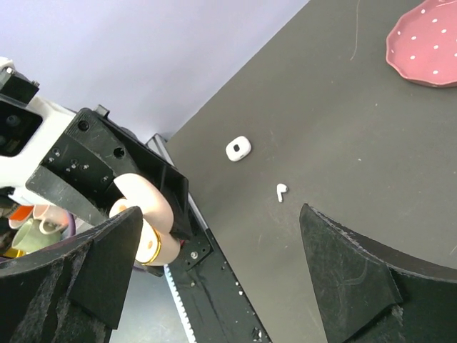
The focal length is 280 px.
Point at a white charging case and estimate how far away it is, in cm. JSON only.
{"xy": [238, 148], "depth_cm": 58.3}
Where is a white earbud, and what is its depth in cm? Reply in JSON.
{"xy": [281, 189], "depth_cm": 50.0}
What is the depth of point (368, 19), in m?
0.56
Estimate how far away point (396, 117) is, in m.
0.45
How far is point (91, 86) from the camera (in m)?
0.63
